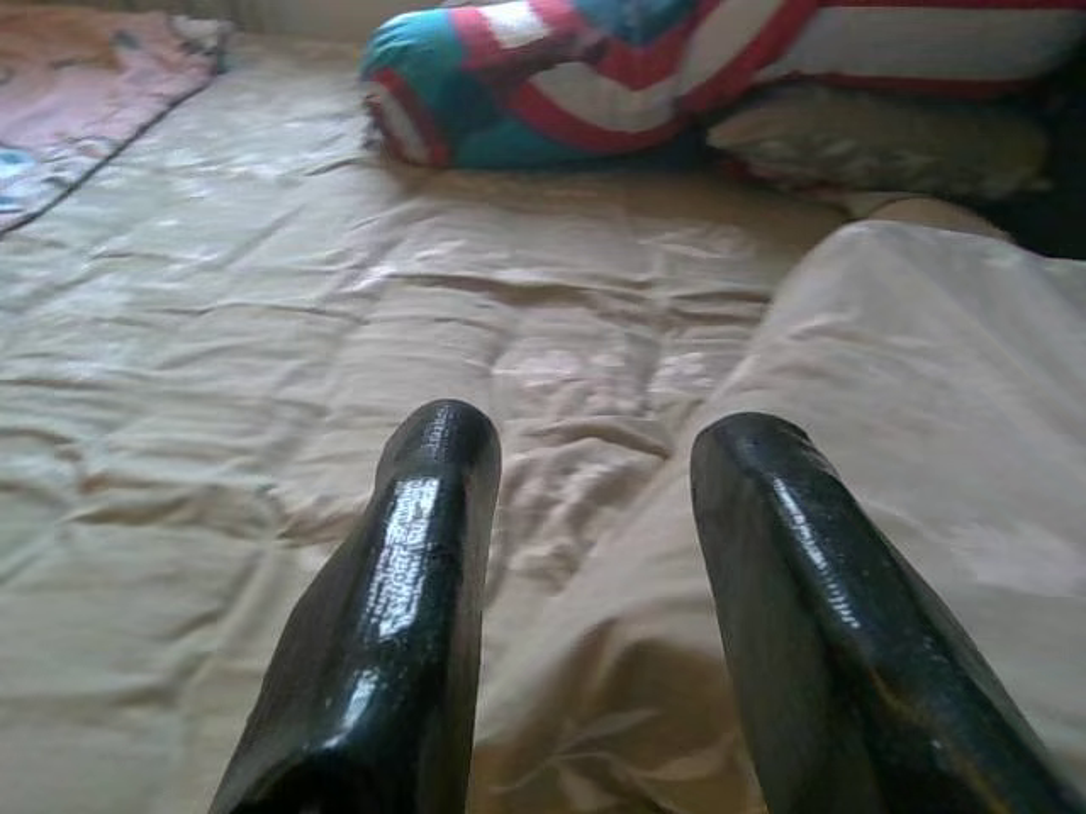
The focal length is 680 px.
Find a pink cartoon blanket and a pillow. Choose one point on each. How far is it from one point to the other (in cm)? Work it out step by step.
Pink cartoon blanket: pixel (89, 77), depth ≈ 96.6 cm
Pillow: pixel (801, 136), depth ≈ 80.3 cm
Gap in the image plane ≈ 96.9 cm
Depth gap = 96.6 − 80.3 = 16.3 cm
Distance = √(gap in the image plane² + depth gap²) = √(96.9² + 16.3²) = 98.3 cm
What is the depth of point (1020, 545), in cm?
31.8
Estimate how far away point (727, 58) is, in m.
0.758
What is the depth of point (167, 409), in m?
0.513
